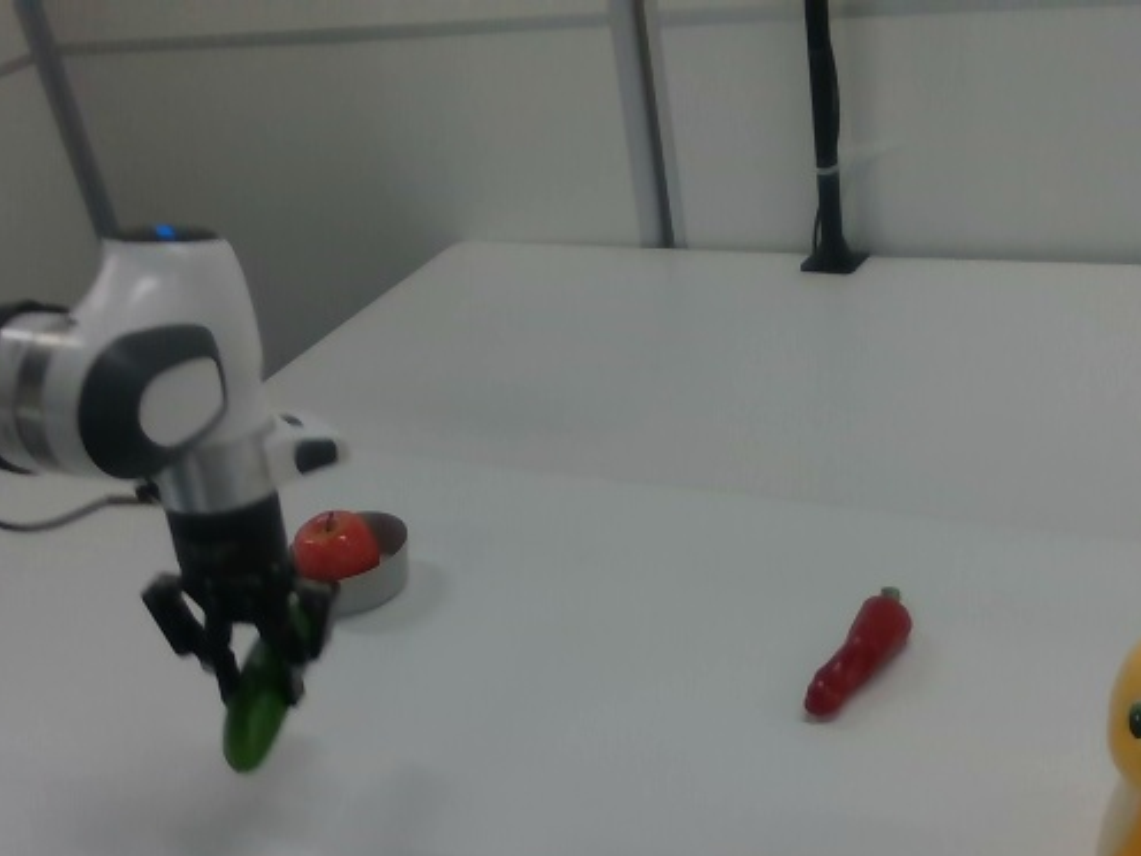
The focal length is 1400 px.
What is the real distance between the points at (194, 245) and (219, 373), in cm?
7.9
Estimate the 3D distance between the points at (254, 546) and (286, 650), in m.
0.093
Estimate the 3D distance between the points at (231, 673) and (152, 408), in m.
0.290
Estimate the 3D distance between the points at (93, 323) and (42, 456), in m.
0.083
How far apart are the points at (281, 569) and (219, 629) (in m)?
0.070
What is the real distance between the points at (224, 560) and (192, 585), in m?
0.060
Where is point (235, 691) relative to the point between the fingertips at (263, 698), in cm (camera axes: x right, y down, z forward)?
-2.1, -0.5, 0.0
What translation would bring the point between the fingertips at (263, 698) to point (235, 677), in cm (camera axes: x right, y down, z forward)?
-2.1, -1.6, 0.0
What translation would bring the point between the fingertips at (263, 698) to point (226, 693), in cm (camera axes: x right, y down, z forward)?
-2.4, -0.5, -1.2
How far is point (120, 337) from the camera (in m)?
0.798
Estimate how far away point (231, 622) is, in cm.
99.8
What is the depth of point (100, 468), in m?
0.805
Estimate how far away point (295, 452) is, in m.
0.944
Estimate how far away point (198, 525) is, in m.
0.928
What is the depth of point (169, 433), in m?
0.818
